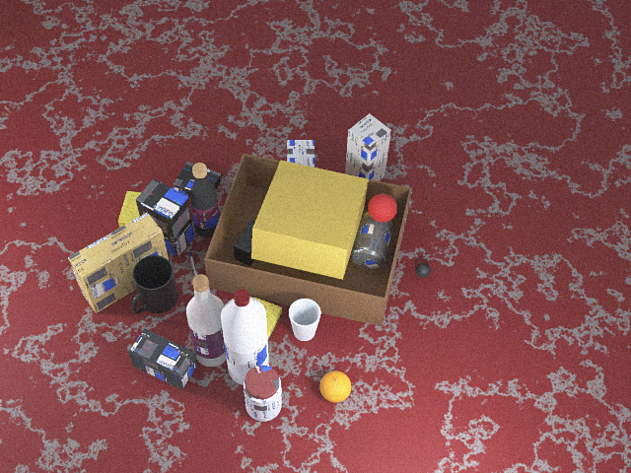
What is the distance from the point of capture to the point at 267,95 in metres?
2.405

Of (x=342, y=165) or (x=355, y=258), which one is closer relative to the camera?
(x=355, y=258)

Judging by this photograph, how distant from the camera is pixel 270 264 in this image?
2.124 metres

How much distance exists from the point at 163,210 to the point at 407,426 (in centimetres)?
69.4

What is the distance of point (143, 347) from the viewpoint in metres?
1.930

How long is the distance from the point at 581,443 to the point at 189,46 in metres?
1.418

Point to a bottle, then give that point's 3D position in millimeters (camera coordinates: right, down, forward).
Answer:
[245, 334], at (-135, 187, 1767)

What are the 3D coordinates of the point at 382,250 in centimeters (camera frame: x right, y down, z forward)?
(14.9, 3.2, 207.2)

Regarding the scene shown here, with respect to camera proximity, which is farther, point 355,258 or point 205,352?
point 355,258

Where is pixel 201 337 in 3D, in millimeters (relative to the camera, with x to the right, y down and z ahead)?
(-230, 204, 1870)

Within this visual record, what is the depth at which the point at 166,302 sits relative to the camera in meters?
2.023

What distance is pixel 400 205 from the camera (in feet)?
7.092

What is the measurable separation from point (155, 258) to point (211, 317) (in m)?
0.267

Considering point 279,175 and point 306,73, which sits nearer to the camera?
point 279,175

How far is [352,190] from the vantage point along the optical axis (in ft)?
6.752

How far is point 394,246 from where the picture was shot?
2.157 meters

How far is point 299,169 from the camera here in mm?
2092

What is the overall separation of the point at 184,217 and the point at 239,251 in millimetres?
144
